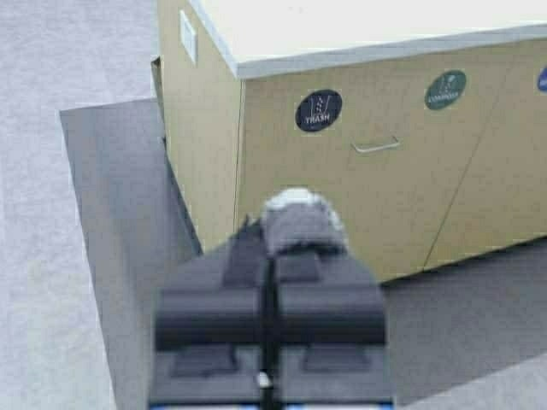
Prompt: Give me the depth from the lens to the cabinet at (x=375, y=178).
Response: 1.21 metres or so.

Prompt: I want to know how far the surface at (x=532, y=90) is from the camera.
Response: I'd say 1.22 metres.

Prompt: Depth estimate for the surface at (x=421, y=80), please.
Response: The camera is 1.06 metres from the surface at (x=421, y=80).

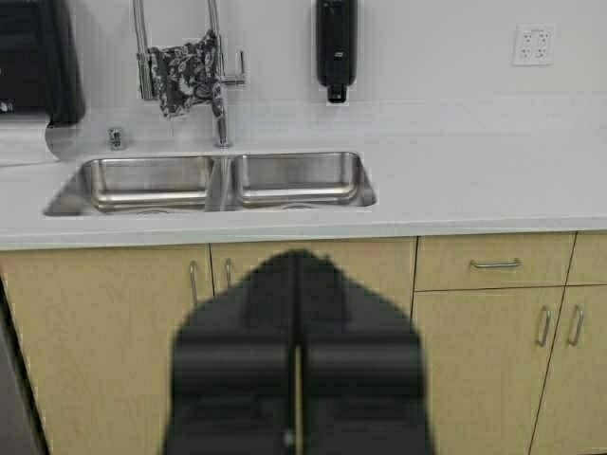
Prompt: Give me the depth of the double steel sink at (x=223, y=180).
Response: 1.51 metres or so.

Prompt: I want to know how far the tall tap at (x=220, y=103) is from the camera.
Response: I'd say 1.59 metres.

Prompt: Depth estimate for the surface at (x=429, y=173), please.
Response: The camera is 1.49 metres from the surface at (x=429, y=173).

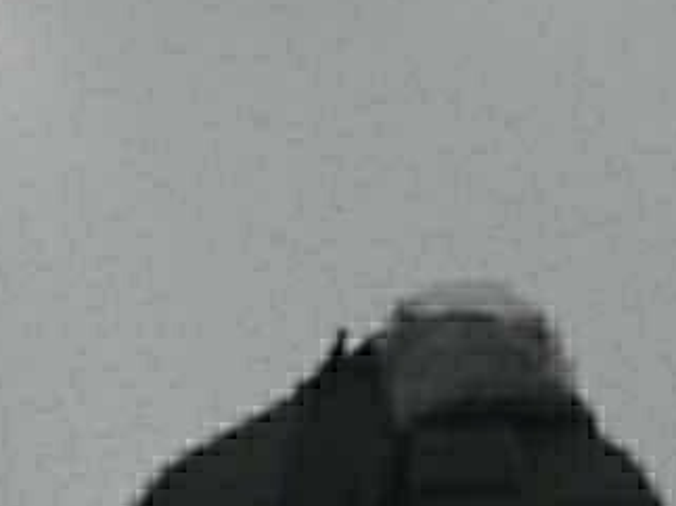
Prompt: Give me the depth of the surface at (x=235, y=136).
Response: 0.90 metres or so.

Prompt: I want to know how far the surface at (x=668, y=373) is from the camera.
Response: I'd say 0.70 metres.

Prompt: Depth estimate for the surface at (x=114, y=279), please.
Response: The camera is 0.80 metres from the surface at (x=114, y=279).

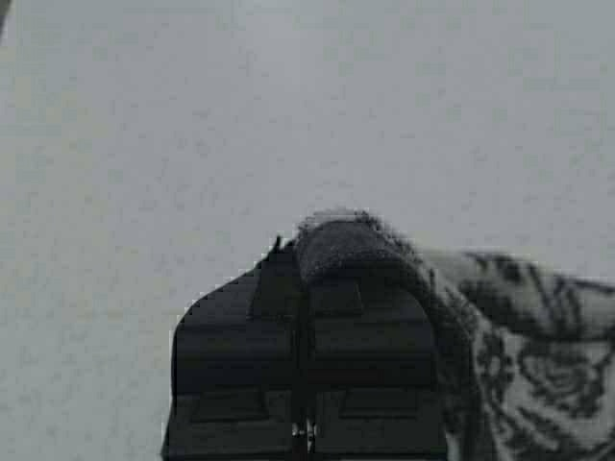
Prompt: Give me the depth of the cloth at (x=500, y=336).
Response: 0.28 metres or so.

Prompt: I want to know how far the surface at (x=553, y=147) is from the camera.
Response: I'd say 0.37 metres.

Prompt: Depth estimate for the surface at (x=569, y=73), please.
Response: The camera is 0.42 metres from the surface at (x=569, y=73).

